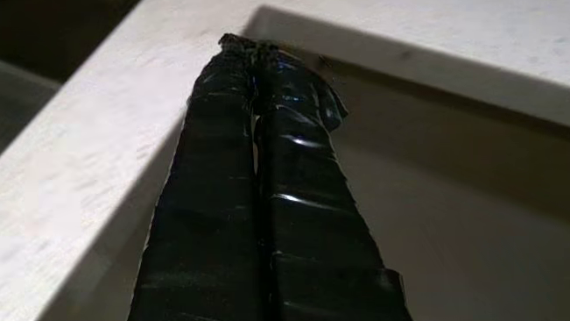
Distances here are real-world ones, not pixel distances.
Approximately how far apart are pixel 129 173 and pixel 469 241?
41.3 centimetres

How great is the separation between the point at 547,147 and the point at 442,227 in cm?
17.1

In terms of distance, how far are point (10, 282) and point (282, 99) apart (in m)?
0.271

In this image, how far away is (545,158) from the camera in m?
0.515

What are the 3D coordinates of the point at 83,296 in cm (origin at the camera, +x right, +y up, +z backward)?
(-12.5, -8.4, -34.6)

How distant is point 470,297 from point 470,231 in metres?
0.135

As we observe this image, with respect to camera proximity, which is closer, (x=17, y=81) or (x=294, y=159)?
(x=294, y=159)

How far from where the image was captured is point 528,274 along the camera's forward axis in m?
0.652

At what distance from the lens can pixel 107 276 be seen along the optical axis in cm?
37.1

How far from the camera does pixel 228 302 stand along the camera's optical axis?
75 millimetres

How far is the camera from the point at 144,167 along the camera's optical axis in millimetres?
371

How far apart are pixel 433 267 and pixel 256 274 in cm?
66.6

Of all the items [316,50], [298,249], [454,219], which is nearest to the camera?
[298,249]

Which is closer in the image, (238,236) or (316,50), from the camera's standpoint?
(238,236)

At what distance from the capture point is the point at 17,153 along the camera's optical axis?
0.371m

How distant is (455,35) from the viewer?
18.26 inches

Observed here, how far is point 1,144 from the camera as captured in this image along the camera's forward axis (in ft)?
2.110

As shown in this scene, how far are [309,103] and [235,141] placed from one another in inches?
0.79

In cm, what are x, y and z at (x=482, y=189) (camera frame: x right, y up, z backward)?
(18.2, -2.6, -57.6)

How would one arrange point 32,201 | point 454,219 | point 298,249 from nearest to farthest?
point 298,249 < point 32,201 < point 454,219

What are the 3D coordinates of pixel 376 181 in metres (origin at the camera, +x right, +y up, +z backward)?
(0.093, -0.021, -0.629)

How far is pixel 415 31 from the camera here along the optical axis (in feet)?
1.526
